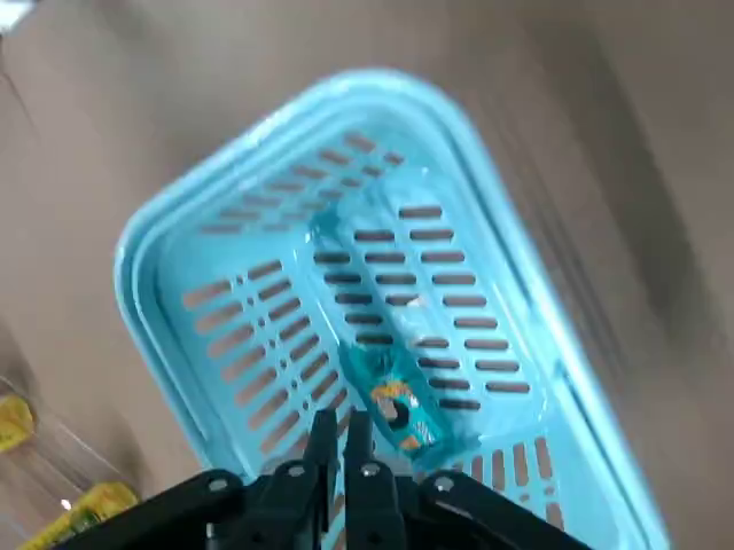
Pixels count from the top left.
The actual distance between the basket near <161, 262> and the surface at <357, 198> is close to seventeen centimetres.
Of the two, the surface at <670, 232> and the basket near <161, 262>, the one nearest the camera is the basket near <161, 262>.
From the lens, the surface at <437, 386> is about forty centimetres away.
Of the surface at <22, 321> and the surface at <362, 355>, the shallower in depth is the surface at <362, 355>.
